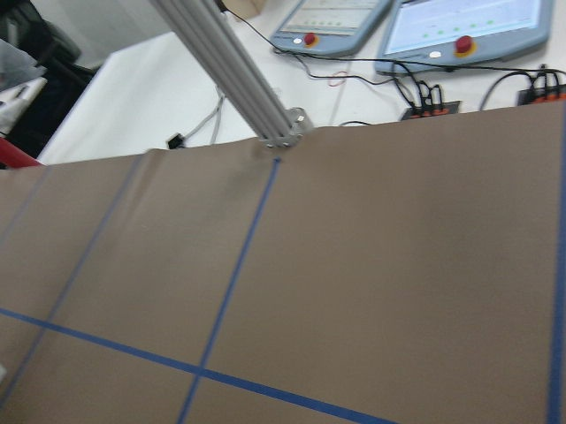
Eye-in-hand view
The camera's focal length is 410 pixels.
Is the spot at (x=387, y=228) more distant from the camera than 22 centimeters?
Yep.
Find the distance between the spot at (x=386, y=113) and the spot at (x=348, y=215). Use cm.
Around 27.6 centimeters.
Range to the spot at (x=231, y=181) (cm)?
Around 68.2 centimeters.
